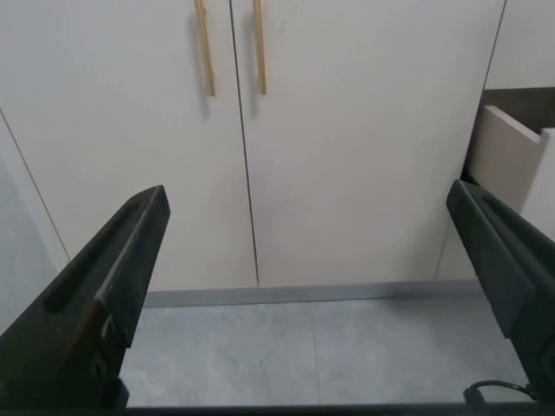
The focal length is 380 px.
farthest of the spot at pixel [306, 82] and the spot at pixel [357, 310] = spot at pixel [357, 310]
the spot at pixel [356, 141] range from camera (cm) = 67.4
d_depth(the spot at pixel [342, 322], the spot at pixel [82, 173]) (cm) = 24.6
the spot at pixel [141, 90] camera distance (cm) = 61.1
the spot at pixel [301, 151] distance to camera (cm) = 68.2
